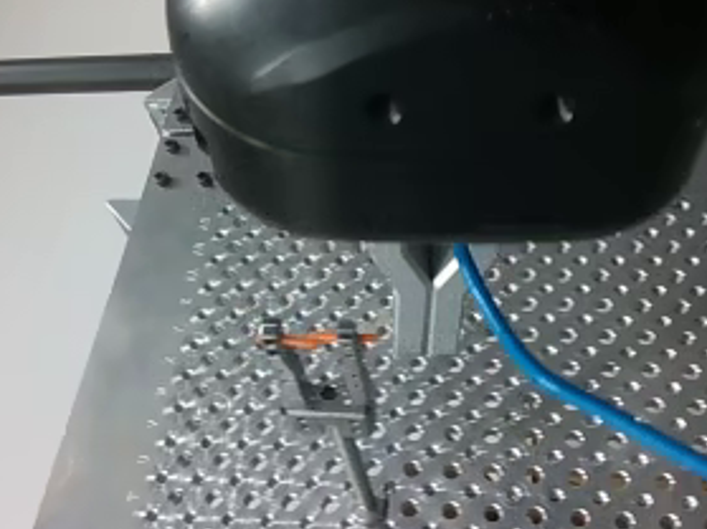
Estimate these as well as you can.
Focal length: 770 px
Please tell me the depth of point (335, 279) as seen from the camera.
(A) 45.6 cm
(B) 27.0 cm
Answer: A
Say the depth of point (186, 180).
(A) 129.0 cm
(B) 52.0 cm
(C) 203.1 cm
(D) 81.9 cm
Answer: B
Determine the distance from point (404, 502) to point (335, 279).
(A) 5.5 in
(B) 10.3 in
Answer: A
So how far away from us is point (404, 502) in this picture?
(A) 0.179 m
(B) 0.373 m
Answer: B
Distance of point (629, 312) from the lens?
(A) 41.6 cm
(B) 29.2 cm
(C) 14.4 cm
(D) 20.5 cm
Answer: A
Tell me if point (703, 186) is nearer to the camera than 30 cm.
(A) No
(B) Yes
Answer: A
